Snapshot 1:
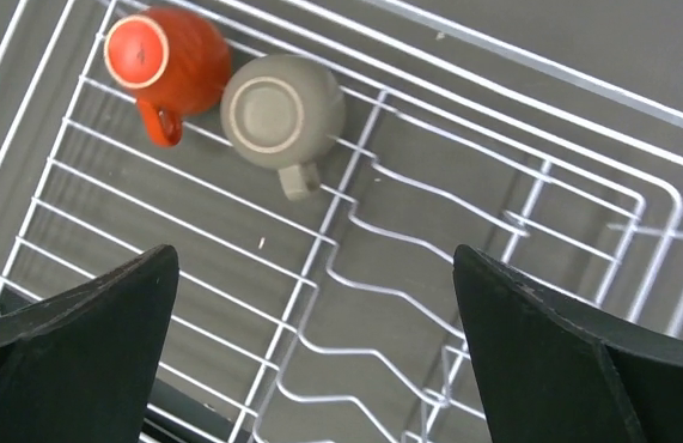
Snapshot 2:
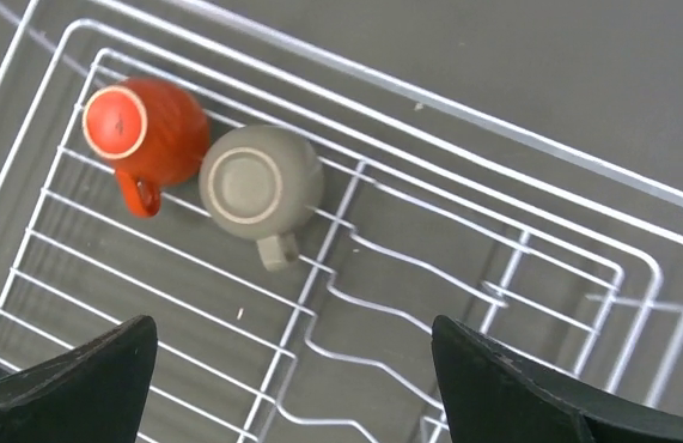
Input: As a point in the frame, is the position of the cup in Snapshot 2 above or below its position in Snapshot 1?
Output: below
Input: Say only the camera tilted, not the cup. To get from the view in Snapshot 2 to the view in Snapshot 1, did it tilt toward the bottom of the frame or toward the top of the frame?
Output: toward the bottom of the frame
